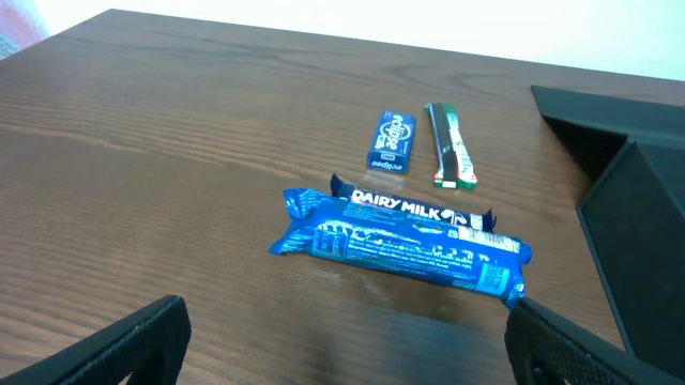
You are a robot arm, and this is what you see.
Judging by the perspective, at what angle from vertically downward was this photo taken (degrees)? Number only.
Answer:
45
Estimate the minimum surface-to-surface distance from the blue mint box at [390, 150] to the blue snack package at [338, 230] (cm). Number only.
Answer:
9
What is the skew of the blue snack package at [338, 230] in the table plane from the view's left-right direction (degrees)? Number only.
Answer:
15
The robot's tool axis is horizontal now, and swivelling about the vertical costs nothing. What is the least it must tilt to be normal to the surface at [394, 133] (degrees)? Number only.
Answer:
86
